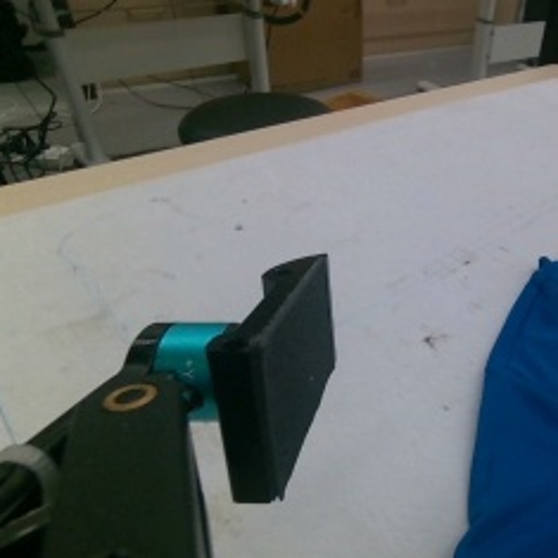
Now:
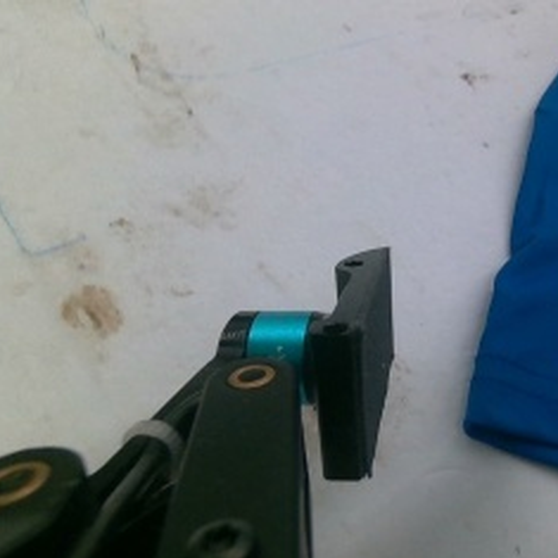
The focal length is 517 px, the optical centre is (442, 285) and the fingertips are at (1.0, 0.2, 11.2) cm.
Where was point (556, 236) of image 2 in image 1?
[508, 500]
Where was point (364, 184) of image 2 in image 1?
[344, 468]
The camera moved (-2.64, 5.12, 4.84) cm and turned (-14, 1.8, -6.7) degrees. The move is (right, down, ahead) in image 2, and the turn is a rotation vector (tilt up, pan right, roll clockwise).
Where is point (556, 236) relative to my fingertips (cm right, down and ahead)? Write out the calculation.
Same point in image 1: (508, 500)
Lens distortion: small
With the camera's turn undone = (508, 500) rotated by (14, -1.8, 6.7) degrees = (471, 368)
Shift in y = 368 - 236 = 132 px
Pixels from centre = 368 - 285 = 83 px
Depth = (focal length * move down - pixels from centre * move ahead) / shift = (517 * 5.12 - 83 * 4.84) / 132 = (2647.04 - 401.72) / 132 = 2245.32 / 132 = 17.0 cm
Right of the camera = (x - centre x) * depth / focal length = (556 - 442) * 17.0 / 517 = 3.7 cm
Down from the camera = (y - centre y) * depth / focal length = (236 - 285) * 17.0 / 517 = -1.6 cm
Offset = (right, down, depth) - fingertips = (3.7, -1.6, 17.0) - (1.0, 0.2, 11.2) = (2.7, -1.8, 5.8) cm
Between the fingers? no
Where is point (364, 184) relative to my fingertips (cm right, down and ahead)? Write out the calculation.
Same point in image 1: (344, 468)
Lens distortion: small
With the camera's turn undone = (344, 468) rotated by (14, -1.8, 6.7) degrees = (320, 323)
Shift in y = 323 - 184 = 139 px
Pixels from centre = 323 - 285 = 38 px
Depth = (focal length * move down - pixels from centre * move ahead) / shift = (517 * 5.12 - 38 * 4.84) / 139 = (2647.04 - 183.92) / 139 = 2463.12 / 139 = 17.7 cm
Right of the camera = (x - centre x) * depth / focal length = (364 - 442) * 17.7 / 517 = -2.7 cm
Down from the camera = (y - centre y) * depth / focal length = (184 - 285) * 17.7 / 517 = -3.5 cm
Offset = (right, down, depth) - fingertips = (-2.7, -3.5, 17.7) - (1.0, 0.2, 11.2) = (-3.7, -3.7, 6.5) cm
Between the fingers? no
